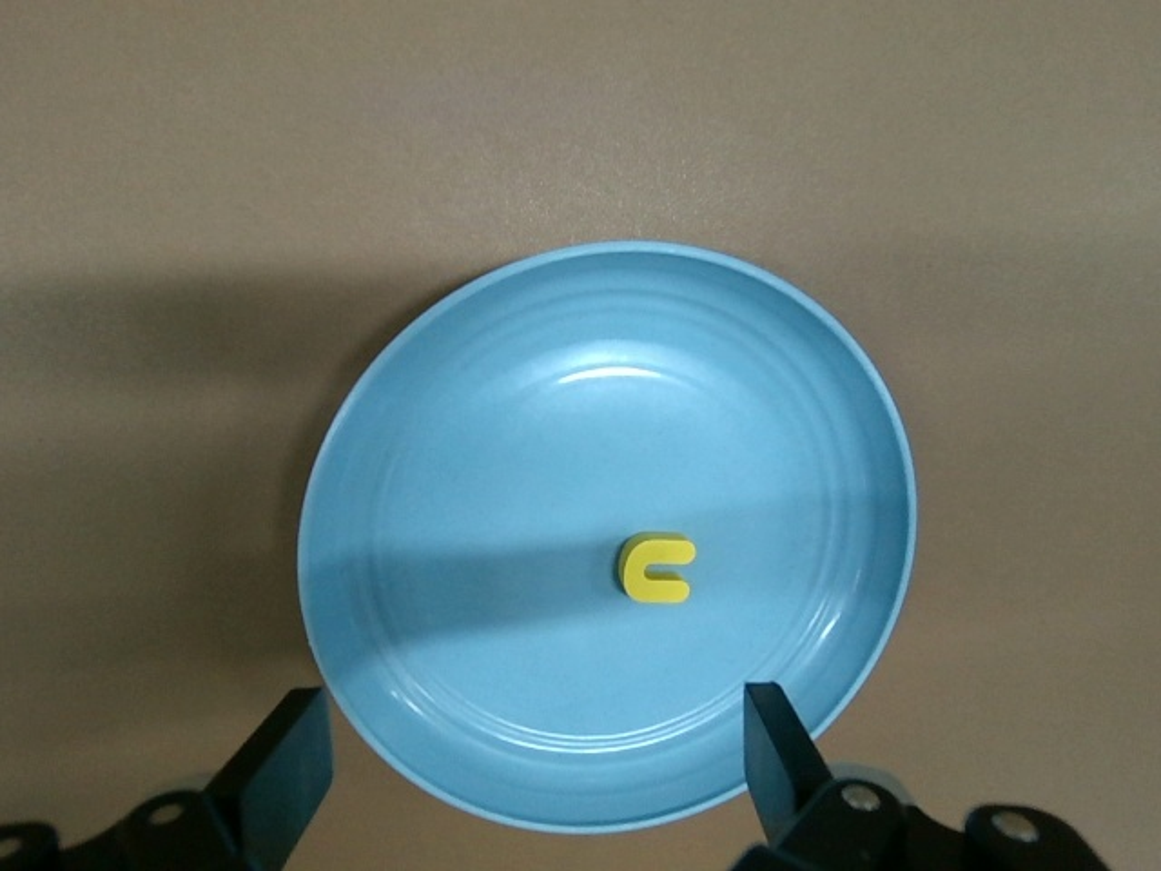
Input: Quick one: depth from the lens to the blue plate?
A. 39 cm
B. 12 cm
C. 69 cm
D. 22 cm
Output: D
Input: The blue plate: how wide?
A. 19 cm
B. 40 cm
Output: A
